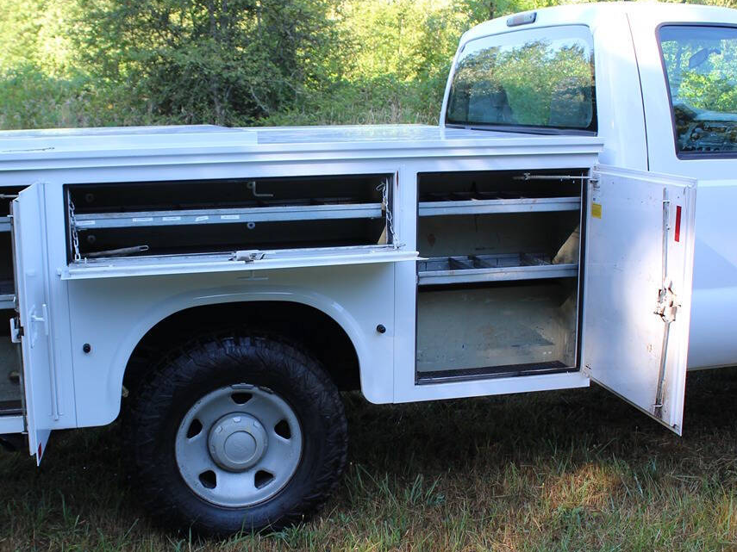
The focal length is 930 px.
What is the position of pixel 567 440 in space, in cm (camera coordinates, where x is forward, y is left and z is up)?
(492, -103, -86)

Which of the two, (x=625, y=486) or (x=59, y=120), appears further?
(x=59, y=120)

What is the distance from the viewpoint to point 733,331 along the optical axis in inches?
169

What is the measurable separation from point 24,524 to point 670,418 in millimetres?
2683

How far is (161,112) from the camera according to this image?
15074 mm

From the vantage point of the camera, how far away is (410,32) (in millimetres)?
23794

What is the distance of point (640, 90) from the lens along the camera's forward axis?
4223mm

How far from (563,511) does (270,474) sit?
1278 millimetres

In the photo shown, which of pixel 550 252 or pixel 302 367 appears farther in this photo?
pixel 550 252

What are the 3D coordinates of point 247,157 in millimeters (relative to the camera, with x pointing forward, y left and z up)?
(3589, 468, 461)

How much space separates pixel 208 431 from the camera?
3.78 m

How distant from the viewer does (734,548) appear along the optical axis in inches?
150

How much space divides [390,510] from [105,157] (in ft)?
6.35

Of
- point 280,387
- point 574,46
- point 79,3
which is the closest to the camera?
point 280,387

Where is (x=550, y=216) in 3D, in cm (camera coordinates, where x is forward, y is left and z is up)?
(466, -89, 29)

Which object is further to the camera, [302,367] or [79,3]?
[79,3]

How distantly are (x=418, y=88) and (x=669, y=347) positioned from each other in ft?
46.4

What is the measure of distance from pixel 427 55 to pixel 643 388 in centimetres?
2034

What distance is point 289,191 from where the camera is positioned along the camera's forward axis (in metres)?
4.33

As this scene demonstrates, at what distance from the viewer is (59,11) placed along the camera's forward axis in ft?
74.0

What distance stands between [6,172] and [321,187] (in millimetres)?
1484

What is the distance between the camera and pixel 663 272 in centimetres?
371

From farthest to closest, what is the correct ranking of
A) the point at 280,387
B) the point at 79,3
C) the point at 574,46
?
1. the point at 79,3
2. the point at 574,46
3. the point at 280,387
